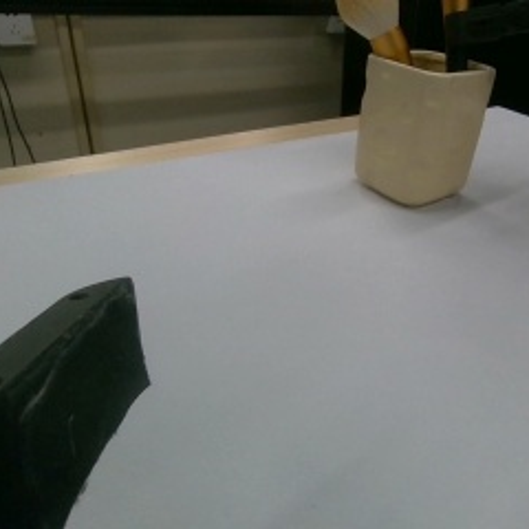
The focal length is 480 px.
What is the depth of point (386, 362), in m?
0.25
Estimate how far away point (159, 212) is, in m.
0.36
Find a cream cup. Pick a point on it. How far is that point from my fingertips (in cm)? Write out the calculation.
Where the fingertips would meet: pixel (354, 296), depth ≈ 11.4 cm
Cream cup: pixel (419, 131), depth ≈ 36.0 cm
Forward = object depth - fingertip depth = 36.0 - 11.4 = 24.6 cm
Right of the fingertips ≈ 7.0 cm
Down from the fingertips ≈ -10.8 cm
Total distance = √(forward² + right² + down²) = √(24.6² + 7.0² + (-10.8)²) = 27.8 cm
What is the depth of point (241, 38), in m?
1.56
